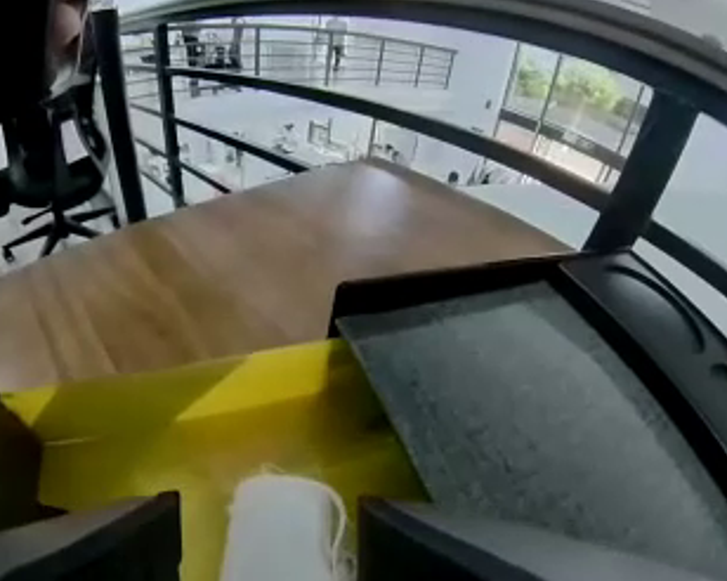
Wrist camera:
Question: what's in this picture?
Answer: A gripper's view of a white object in a yellow box, next to a black-rimmed tray with a grey surface on a wooden table, with railings and a bright open interior behind.

Question: Taking the open yellow box @ (185, 419) as the closer one, how much farther is the wooden table @ (204, 268) in mm? A rough figure will do.
Answer: 118 millimeters

Question: What's the depth of the point at (53, 457) in this frame in mm? A rough figure will do.
Answer: 122 millimeters

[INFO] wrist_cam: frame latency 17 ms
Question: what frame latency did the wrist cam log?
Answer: 17 ms

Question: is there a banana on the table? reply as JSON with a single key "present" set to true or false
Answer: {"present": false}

Question: Please report the distance between the lens and the point at (409, 8). Answer in mm. A rough figure will do.
Answer: 527 millimeters

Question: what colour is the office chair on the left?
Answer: black

